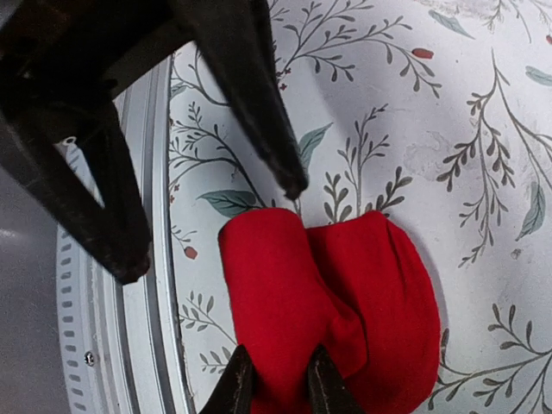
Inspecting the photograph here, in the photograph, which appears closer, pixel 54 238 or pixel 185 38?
pixel 185 38

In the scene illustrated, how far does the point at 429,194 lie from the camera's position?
0.354ft

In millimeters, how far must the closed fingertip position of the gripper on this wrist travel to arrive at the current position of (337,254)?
42

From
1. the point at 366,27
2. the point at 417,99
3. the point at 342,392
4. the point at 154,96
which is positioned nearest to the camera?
the point at 342,392

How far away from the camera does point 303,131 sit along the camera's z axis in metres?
0.137

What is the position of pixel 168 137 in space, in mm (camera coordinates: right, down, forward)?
(-68, -42, 171)

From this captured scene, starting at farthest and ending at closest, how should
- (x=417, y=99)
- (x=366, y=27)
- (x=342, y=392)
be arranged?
1. (x=366, y=27)
2. (x=417, y=99)
3. (x=342, y=392)

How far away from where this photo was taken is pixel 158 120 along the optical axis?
0.180 meters

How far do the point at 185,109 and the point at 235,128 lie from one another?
4.5 cm

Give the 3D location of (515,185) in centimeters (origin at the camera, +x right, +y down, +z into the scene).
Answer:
(9.8, -0.8, 9.4)

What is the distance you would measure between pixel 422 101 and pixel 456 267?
75mm

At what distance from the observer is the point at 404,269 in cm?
9.7

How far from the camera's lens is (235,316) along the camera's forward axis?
89 millimetres

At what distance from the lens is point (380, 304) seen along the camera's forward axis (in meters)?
0.095

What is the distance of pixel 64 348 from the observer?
0.537ft

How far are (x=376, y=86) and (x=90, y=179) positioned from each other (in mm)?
204

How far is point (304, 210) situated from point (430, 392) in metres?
0.092

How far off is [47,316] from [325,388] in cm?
23.7

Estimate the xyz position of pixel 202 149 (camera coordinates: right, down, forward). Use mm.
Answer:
(-42, -31, 157)

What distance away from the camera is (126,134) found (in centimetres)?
19.1

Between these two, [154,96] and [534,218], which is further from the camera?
[154,96]

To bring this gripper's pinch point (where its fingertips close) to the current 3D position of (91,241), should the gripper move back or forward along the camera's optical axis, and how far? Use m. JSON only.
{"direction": "back", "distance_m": 0.027}

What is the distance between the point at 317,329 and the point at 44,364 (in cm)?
25.1

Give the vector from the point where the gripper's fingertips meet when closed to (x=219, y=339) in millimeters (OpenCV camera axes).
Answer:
(-28, 10, 31)

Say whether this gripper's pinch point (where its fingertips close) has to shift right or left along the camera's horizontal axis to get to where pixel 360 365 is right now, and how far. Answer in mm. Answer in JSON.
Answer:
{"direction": "right", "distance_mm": 28}

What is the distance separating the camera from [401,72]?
12.5cm

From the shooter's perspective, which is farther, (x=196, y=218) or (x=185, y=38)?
(x=196, y=218)
